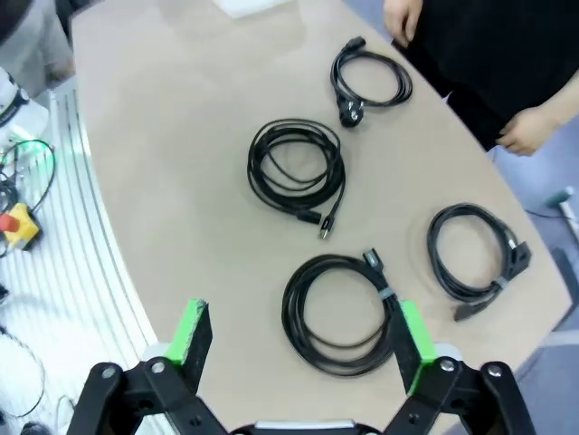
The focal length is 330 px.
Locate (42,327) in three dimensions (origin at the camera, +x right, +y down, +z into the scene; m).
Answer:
(-0.532, 0.219, 0.531)

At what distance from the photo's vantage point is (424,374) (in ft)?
0.286

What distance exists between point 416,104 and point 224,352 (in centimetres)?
49.9

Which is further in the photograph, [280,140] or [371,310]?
[280,140]

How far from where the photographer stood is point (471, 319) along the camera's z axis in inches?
16.08

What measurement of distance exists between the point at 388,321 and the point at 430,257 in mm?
110

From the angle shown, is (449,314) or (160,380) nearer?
(160,380)

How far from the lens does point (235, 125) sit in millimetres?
500

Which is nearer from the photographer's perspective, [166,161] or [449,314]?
[449,314]

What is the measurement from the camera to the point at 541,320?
15.85 inches

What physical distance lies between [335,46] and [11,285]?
88.2 cm

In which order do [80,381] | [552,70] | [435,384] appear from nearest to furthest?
[435,384]
[552,70]
[80,381]

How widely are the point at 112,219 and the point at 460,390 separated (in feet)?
1.627

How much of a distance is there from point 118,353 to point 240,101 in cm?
50.7

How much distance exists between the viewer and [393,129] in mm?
500

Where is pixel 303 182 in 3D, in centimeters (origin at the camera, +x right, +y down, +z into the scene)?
(1.8, -6.0, 46.2)

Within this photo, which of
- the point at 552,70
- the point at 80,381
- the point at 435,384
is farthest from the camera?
the point at 80,381

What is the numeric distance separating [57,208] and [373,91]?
2.322ft

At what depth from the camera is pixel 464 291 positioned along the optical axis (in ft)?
1.325

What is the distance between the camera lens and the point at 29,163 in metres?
0.647

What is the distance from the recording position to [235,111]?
509mm

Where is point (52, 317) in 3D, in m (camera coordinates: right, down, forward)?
(-0.499, 0.193, 0.539)

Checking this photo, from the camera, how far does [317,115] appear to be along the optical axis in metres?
0.506
